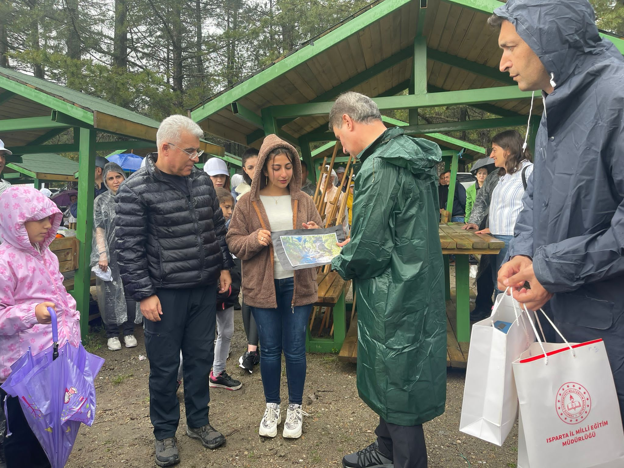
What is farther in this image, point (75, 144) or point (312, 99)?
point (75, 144)

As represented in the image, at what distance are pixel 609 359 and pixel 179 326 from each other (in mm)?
2248

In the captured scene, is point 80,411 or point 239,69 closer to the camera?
point 80,411

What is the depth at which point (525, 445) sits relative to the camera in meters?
1.34

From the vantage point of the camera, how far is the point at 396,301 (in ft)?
6.29

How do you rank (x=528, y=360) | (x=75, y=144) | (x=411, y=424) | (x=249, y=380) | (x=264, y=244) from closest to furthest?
(x=528, y=360) < (x=411, y=424) < (x=264, y=244) < (x=249, y=380) < (x=75, y=144)

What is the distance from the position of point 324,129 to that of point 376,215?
561 cm

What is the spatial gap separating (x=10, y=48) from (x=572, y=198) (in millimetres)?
18973

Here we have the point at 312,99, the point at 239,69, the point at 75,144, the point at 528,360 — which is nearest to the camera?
the point at 528,360

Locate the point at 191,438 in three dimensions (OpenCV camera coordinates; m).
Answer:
(-0.86, 1.45, 2.95)

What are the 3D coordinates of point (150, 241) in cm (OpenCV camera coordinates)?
(-100, 5, 259)

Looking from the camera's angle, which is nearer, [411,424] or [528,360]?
[528,360]

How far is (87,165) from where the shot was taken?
4930 mm

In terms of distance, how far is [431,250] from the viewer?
2.01 m

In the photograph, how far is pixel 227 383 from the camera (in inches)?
149

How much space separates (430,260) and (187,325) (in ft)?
5.45

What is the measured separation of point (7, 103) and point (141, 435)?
17.3ft

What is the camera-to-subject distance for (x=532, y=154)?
547 centimetres

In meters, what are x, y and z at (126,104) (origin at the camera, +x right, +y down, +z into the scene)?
(-6.03, -4.21, 13.50)

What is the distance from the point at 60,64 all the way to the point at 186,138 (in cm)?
1243

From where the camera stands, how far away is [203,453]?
279 centimetres

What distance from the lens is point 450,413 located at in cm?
328

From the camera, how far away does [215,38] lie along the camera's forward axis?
16.7m
